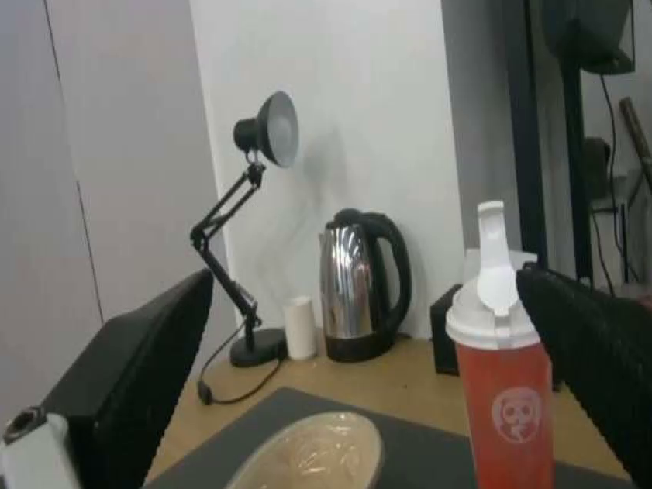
- Measure the straight-line distance from the spot at pixel (249, 4) to the spot at pixel (197, 124). Measure in centimetres. Leave out the unit.
= 36.1
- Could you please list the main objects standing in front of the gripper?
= Desk lamp, electric kettle, white cylinder, red cup, bowl
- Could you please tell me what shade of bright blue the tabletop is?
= The tabletop is actually light brown rather than bright blue.
- What's the camera's distance to the cup located at (503, 392), in centimetres? Leave out the unit.
= 29.6
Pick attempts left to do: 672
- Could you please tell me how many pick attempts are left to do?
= There are 672 pick attempts left to do.
- Guess how far the spot at pixel (566, 74) is from the lens. Measure in centimetres. Leave out the unit.
= 107.8
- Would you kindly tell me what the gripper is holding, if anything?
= Nothing, its jaws are open
- The spot at pixel (249, 4) — depth, in centimetres? Leave out the unit.
= 105.9
